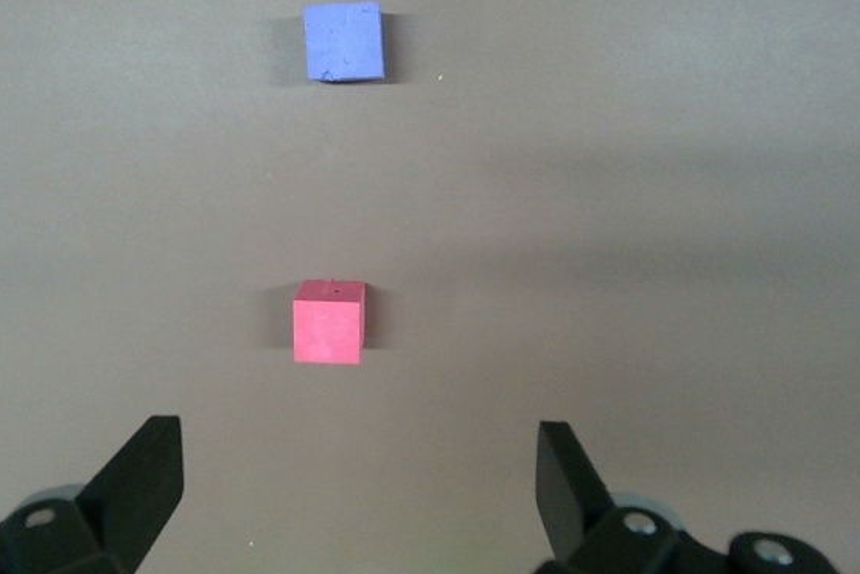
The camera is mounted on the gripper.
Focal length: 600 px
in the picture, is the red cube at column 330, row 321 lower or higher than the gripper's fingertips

higher

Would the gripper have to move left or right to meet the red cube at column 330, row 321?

left

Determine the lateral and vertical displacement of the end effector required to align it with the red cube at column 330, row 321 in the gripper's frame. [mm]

left by 51 mm and down by 54 mm

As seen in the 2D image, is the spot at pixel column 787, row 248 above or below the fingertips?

above

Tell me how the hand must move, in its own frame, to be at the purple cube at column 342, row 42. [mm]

left by 35 mm, up by 183 mm and forward by 341 mm

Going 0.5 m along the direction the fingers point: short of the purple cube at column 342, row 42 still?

no

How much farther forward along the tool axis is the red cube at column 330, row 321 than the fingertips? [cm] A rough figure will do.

37 cm

